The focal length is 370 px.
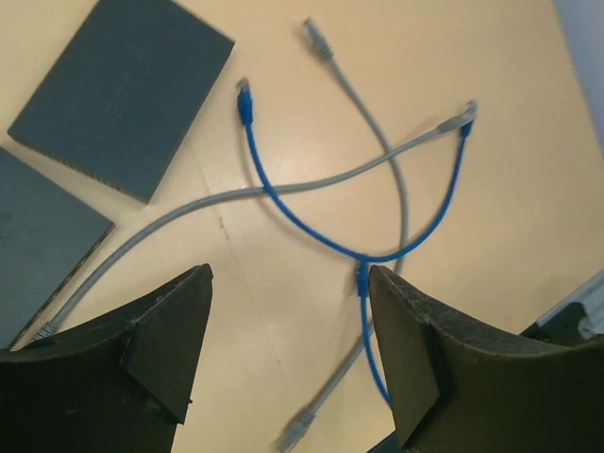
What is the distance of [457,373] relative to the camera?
6.6cm

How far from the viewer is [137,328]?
8.4cm

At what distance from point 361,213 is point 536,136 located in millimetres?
316

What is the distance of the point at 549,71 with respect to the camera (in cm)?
53.8

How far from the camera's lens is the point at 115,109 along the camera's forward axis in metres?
0.273

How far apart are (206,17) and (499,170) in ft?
1.266

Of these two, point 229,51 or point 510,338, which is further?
point 229,51

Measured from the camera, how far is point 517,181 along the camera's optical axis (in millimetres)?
485

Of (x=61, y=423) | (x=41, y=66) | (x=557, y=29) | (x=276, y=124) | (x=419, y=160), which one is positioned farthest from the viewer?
(x=557, y=29)

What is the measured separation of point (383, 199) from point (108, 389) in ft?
1.151

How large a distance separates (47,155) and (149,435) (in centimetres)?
24.9

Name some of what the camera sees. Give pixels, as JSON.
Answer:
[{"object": "loose blue cable", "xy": [274, 192]}]

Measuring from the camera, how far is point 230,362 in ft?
1.028

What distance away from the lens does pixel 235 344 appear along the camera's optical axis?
31.6cm

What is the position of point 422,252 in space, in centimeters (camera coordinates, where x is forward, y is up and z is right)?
(40.8, -2.3, 13.0)

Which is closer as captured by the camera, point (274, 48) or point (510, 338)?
point (510, 338)

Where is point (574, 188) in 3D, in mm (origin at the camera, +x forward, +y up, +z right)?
(535, 64, 395)

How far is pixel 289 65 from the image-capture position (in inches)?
14.24
